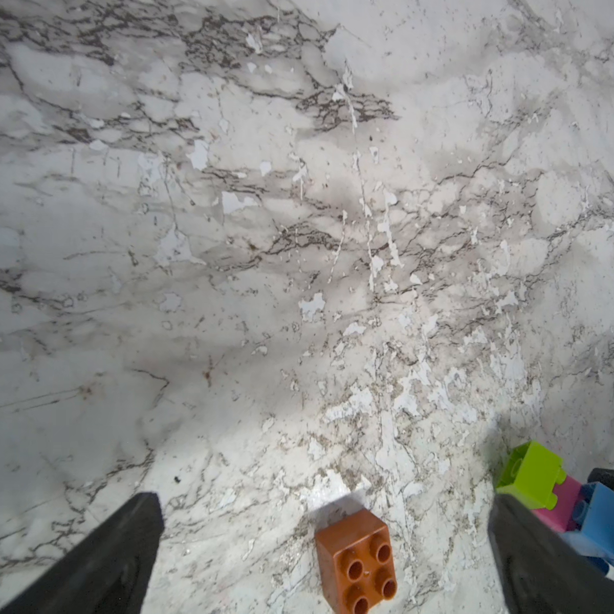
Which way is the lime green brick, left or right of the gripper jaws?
right
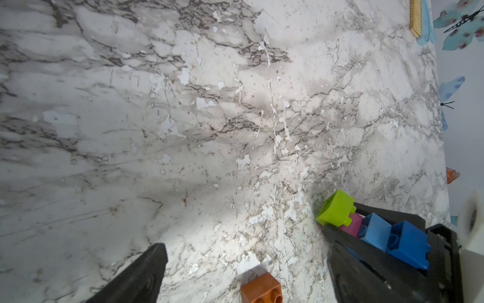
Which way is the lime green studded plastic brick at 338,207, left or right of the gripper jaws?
right
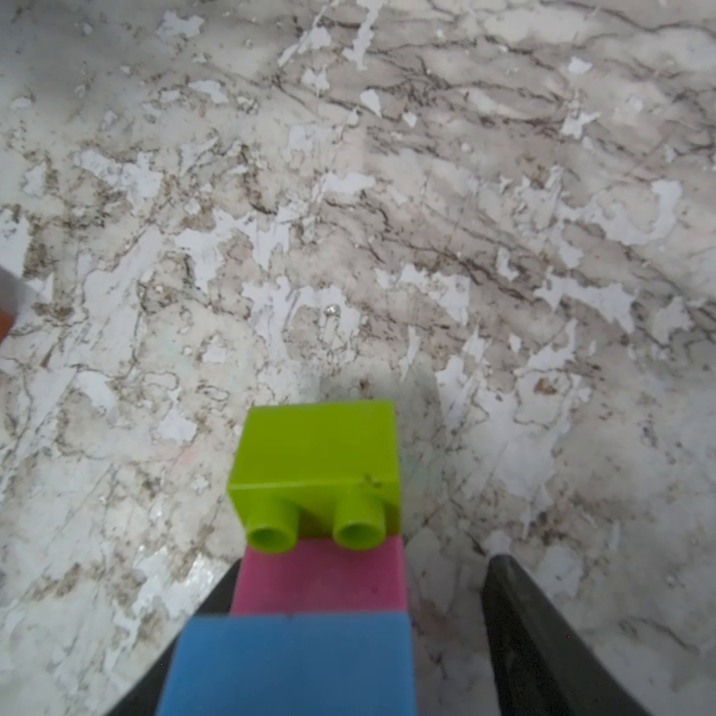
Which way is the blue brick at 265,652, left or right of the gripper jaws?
left
